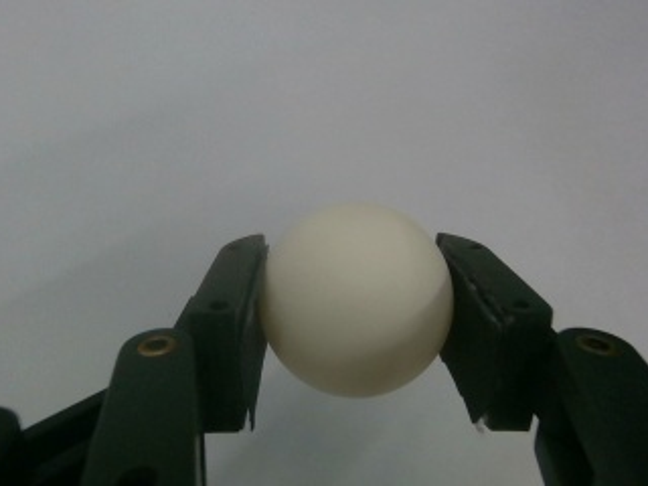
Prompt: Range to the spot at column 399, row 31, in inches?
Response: 10.8 inches

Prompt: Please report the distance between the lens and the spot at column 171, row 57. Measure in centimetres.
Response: 21.6 centimetres

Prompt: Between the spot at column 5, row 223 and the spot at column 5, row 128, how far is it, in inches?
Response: 1.8 inches

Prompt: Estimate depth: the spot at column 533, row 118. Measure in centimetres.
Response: 26.6 centimetres

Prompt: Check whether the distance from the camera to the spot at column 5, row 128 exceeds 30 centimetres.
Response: Nope

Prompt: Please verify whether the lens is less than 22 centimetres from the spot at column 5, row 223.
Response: Yep

